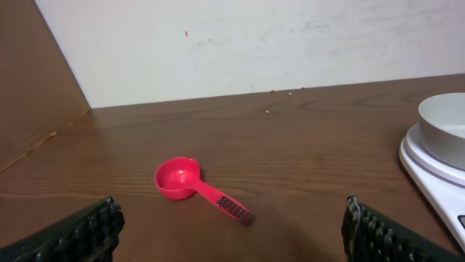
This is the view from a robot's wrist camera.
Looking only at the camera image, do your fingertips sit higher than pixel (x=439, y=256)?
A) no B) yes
B
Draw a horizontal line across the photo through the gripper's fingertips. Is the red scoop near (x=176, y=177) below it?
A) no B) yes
A
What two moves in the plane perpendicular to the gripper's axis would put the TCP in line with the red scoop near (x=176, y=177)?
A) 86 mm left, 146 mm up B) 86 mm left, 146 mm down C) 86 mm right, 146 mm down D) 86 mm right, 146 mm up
B
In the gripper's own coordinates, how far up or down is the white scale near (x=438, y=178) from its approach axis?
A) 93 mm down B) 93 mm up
A
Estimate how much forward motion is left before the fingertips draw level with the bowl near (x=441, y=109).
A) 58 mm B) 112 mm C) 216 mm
C
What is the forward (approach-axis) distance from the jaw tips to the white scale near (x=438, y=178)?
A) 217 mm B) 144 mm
B
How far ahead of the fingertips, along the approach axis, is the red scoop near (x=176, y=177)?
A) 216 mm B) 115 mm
A
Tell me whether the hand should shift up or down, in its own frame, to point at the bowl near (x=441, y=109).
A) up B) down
B
